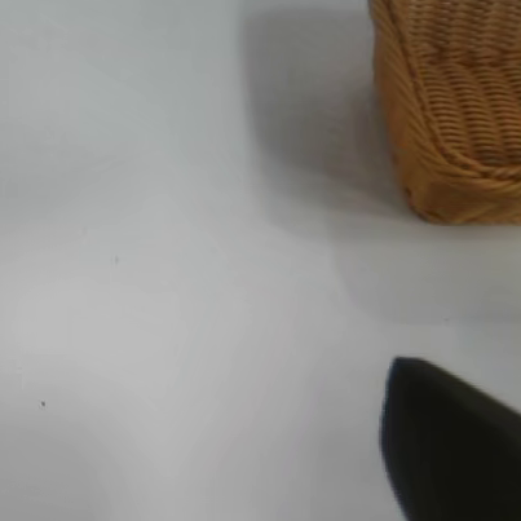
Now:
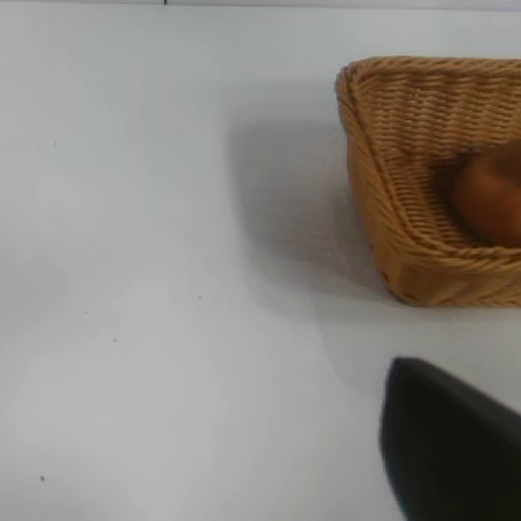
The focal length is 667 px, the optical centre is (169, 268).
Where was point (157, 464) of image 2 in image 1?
[159, 391]
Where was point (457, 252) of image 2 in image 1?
[492, 172]
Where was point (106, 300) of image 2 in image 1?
[106, 215]
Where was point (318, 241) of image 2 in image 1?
[336, 149]
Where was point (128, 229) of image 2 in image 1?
[130, 135]
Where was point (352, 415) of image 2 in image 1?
[364, 341]
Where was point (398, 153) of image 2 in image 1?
[431, 49]
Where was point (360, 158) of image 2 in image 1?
[389, 58]
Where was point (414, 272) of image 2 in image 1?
[441, 191]
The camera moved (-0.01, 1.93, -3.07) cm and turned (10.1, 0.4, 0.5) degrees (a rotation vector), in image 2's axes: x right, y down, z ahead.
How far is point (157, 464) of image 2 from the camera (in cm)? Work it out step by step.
Same point in image 1: (159, 391)
Lens distortion: small
Without the rotation = (159, 391) rotated by (-10.1, -0.4, -0.5) degrees = (155, 518)
Shift in y = 518 − 464 = 54 px
Pixels from centre = 518 − 268 = 250 px
Depth = (focal length × move down − pixels from centre × move ahead) ÷ shift = (667 × 1.93 − 250 × (-3.07)) ÷ 54 = (1287.31 − (-767.5)) ÷ 54 = 2054.81 ÷ 54 = 38.1 cm
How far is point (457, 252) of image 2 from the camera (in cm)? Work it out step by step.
Same point in image 1: (492, 172)
Lens distortion: small
Without the rotation = (492, 172) rotated by (-10.1, -0.4, -0.5) degrees = (483, 288)
Shift in y = 288 − 252 = 36 px
Pixels from centre = 288 − 268 = 20 px
Depth = (focal length × move down − pixels from centre × move ahead) ÷ shift = (667 × 1.93 − 20 × (-3.07)) ÷ 36 = (1287.31 − (-61.4)) ÷ 36 = 1348.71 ÷ 36 = 37.5 cm
